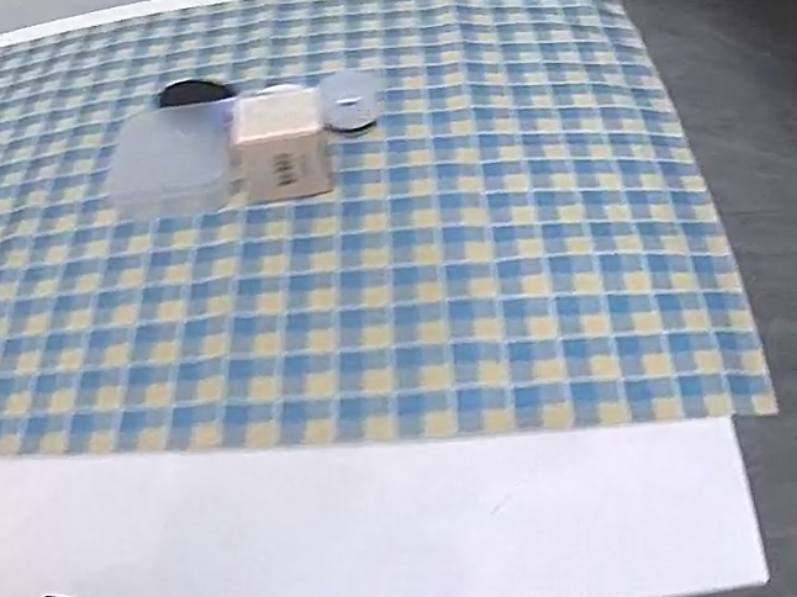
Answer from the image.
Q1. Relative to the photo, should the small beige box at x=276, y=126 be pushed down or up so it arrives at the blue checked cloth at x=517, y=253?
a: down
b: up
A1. a

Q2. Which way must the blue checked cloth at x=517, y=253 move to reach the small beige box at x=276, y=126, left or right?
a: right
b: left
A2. b

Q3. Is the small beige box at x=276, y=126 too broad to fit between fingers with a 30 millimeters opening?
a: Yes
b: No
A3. a

